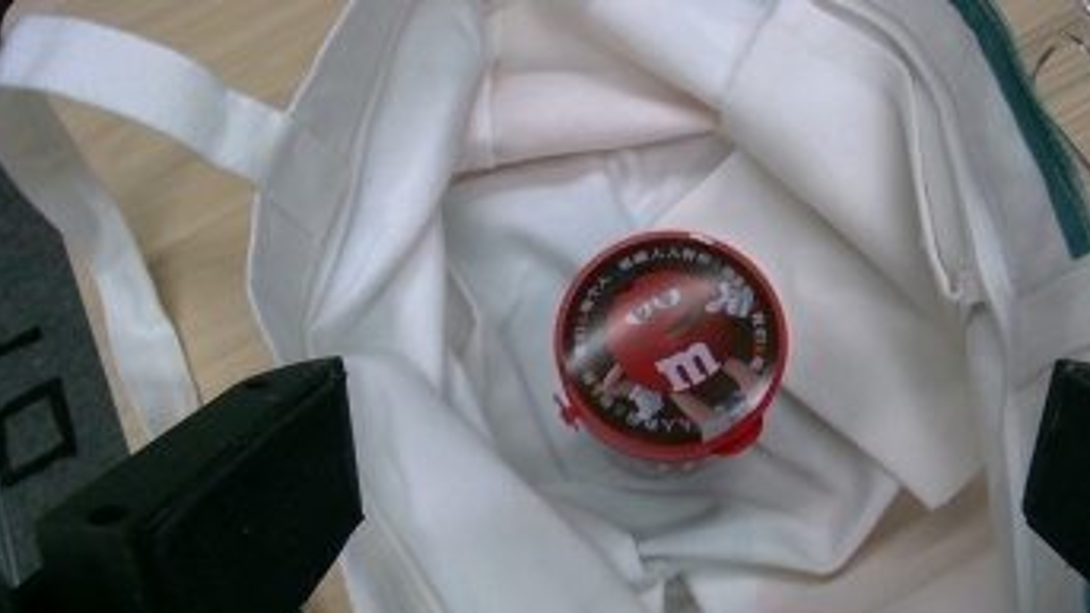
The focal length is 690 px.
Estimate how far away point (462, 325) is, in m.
0.260
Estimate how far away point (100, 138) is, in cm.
31.5
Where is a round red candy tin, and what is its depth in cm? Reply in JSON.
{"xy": [672, 328], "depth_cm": 18.7}
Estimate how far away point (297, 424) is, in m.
0.078
